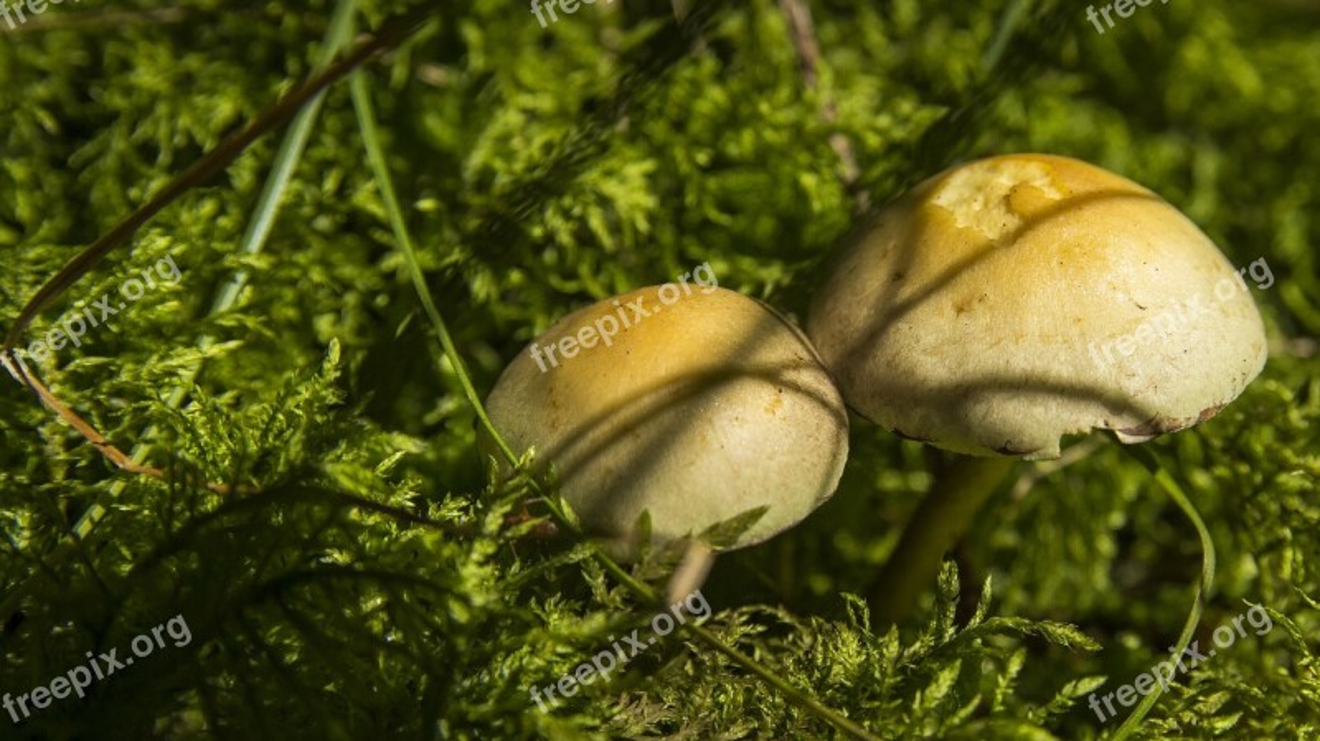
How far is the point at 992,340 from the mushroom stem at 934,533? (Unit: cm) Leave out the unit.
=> 2.7
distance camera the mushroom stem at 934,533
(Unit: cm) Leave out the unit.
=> 11.4
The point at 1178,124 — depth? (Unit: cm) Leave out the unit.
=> 15.5
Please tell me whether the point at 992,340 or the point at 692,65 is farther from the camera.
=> point at 692,65
